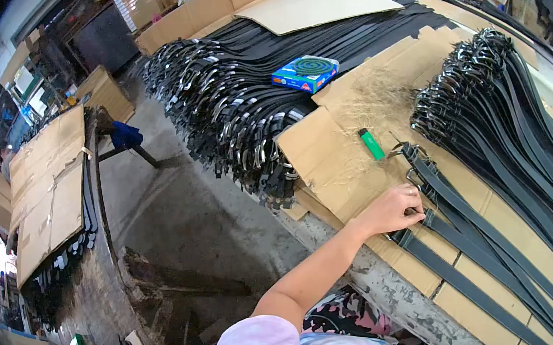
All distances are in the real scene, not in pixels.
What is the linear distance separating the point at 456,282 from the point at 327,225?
0.971ft

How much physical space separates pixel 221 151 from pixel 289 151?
0.164 metres

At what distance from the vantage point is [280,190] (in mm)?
472

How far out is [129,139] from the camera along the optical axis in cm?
139.4

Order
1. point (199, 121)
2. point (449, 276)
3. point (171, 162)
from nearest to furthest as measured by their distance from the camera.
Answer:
1. point (449, 276)
2. point (199, 121)
3. point (171, 162)

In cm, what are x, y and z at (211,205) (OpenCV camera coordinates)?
(-44.6, 21.7, 148.8)

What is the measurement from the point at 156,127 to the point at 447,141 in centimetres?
258.2

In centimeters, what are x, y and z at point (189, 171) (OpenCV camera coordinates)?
(-69.1, -1.5, 170.2)

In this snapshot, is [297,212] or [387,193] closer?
[387,193]

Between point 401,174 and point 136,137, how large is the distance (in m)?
1.664

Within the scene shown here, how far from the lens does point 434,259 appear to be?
13.05 inches

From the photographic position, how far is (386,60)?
21.65 inches

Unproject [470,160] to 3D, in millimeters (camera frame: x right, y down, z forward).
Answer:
(448, -35, 384)

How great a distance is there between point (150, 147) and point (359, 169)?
210.4cm

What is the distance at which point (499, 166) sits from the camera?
0.335 m

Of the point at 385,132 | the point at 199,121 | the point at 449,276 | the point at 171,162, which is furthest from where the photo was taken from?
the point at 171,162

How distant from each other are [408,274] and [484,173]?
0.319 metres

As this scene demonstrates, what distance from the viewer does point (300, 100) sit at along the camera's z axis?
0.502m

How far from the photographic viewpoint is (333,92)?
50.3cm

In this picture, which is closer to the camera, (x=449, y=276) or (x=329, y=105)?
(x=449, y=276)

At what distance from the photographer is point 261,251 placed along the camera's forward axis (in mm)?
1249

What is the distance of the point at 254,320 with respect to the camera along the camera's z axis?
246 millimetres

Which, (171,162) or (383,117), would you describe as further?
(171,162)
